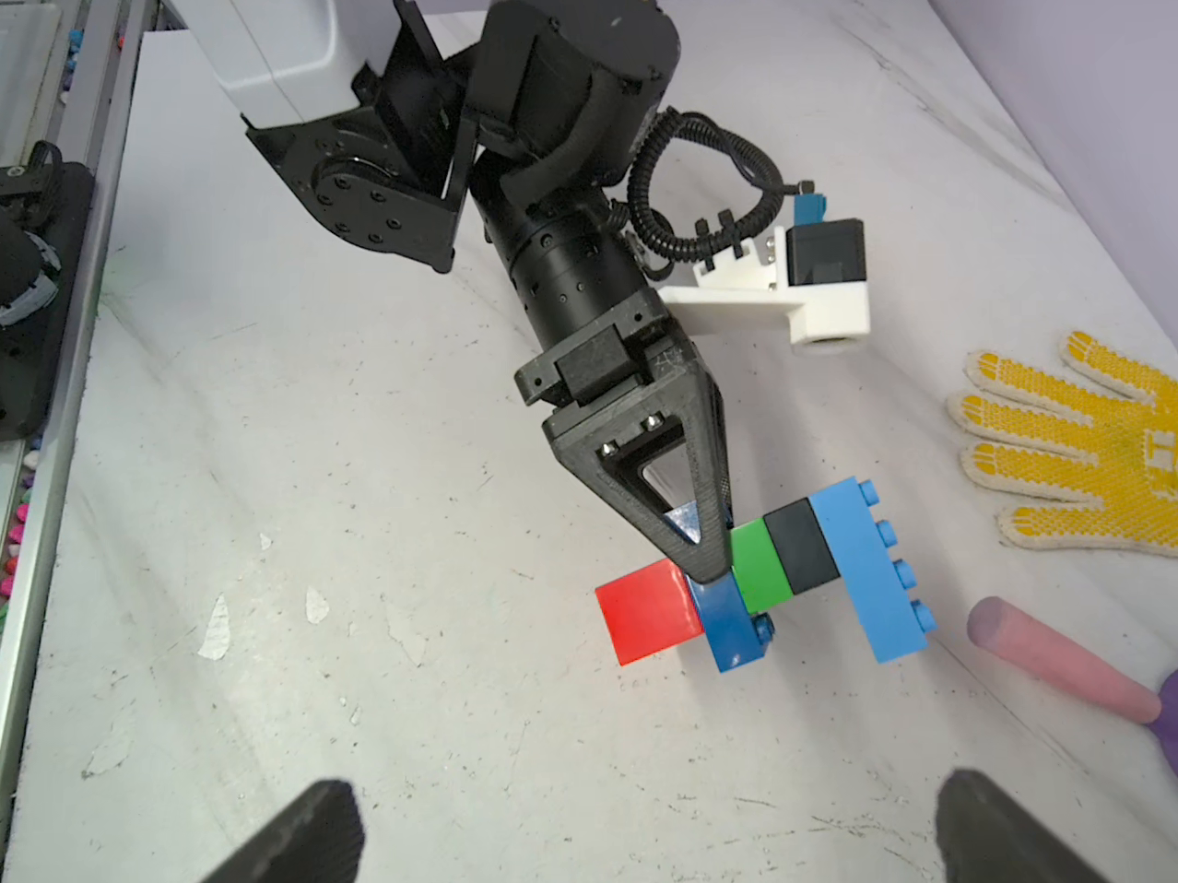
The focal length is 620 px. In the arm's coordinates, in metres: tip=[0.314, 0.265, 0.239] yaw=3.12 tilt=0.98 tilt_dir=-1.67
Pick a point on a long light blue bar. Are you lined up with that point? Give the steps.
Long light blue bar: at (870, 571)
Where the gripper would land if lowered vertically: (591, 826)
Offset right in the image ≈ 0.092 m
Offset up in the image ≈ 0.075 m
Image right, in the arm's axes = (cos(yaw), sin(yaw)) = (cos(3.12), sin(3.12)) = (-1.000, 0.022)
Image up, in the arm's axes = (-sin(yaw), cos(yaw)) = (-0.022, -1.000)
Move = offset right · image right + offset up · image up = 0.092 · (-1.000, 0.022) + 0.075 · (-0.022, -1.000) = (-0.094, -0.073) m
Goal = tip + move = (0.314, 0.265) + (-0.094, -0.073) = (0.220, 0.192) m
Length of the move = √((-0.094)² + (-0.073)²) = 0.119 m
Lined up (within 0.02 m)? 0.119 ≥ 0.02, so no
